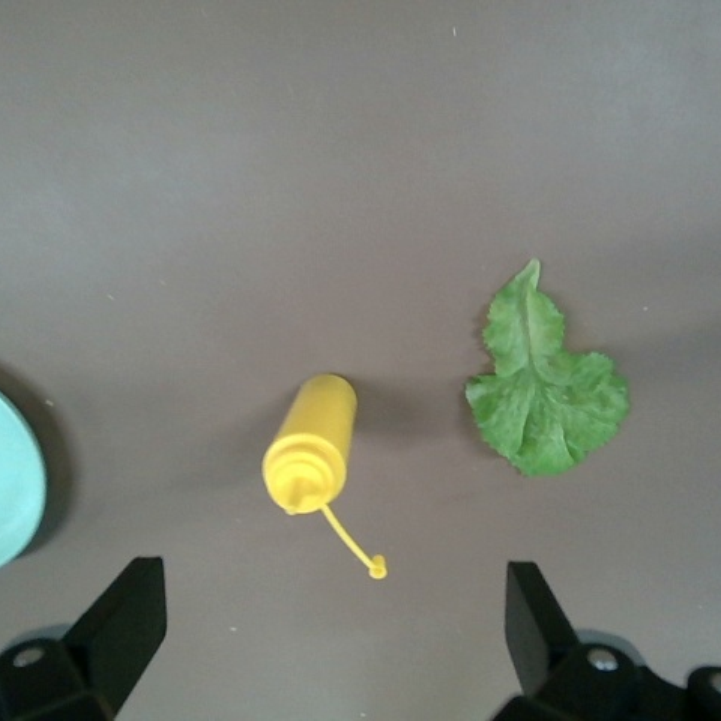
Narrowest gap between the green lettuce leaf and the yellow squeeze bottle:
8.5 centimetres
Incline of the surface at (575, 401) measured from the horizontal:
4 degrees
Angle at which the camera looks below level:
75 degrees
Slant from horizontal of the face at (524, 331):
18 degrees
